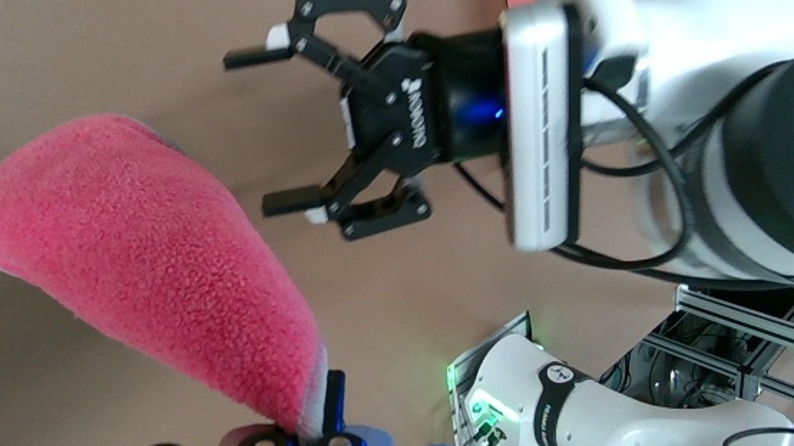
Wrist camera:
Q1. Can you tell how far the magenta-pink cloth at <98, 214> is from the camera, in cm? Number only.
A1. 14.7

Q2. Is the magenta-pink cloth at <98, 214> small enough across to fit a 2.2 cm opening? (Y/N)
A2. N

